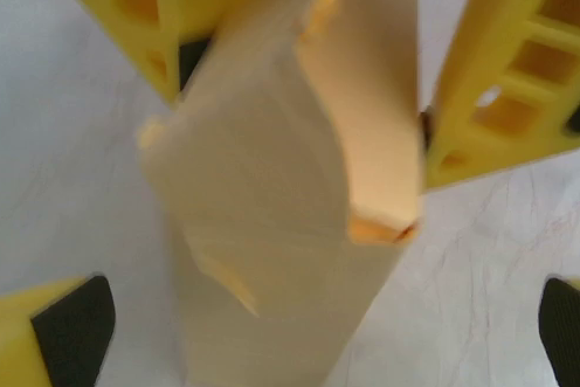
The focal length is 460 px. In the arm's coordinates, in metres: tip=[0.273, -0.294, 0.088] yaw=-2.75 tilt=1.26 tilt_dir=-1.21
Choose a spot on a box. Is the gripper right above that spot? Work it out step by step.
Box: pixel (295, 198)
Spot straight below the gripper: (326, 301)
Gap right in the picture ≈ -0.007 m
Gap up in the picture ≈ -0.005 m (as if seen from straight overhead; perspective puts the point's pixel above the landing spot)
Picture right, in the arm's axes = (cos(yaw), sin(yaw)) = (cos(-2.75), sin(-2.75)) = (-0.924, -0.382)
Picture up, in the arm's axes = (-sin(yaw), cos(yaw)) = (0.382, -0.924)
Move = gap right × picture right + gap up × picture up = -0.007 × (-0.924, -0.382) + (-0.005) × (0.382, -0.924) = (0.005, 0.007) m
New position = tip + move = (0.273, -0.294) + (0.005, 0.007) = (0.278, -0.287) m
Distance to move = √(0.005² + 0.007²) = 0.009 m
Lined up (within 0.02 m)? 0.009 < 0.02, so yes
